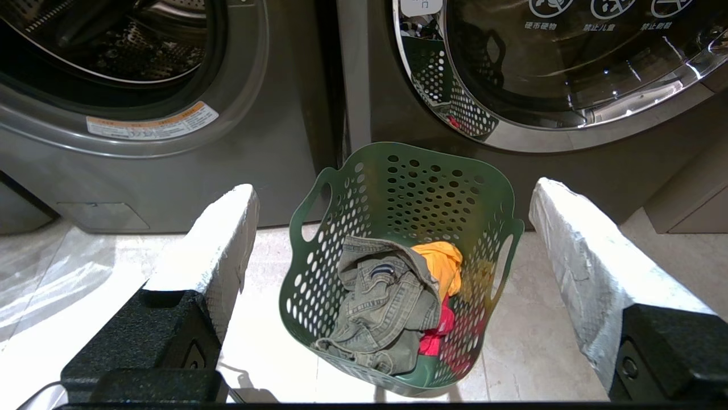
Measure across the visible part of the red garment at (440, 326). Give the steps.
Actual span ≈ 10.9 cm
Edge pixels: (425, 355), (450, 309)
Apparent span = √((450 − 425)² + (355 − 309)²) = 52 px
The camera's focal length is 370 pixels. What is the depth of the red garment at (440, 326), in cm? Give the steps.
Depth = focal length × actual span / apparent span = 370 × 10.9 / 52 = 77.6 cm
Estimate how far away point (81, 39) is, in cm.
79.7
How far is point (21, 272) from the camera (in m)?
0.884
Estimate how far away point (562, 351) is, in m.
0.747
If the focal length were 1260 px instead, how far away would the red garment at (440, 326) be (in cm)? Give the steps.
Depth = focal length × actual span / apparent span = 1260 × 10.9 / 52 = 264.1 cm
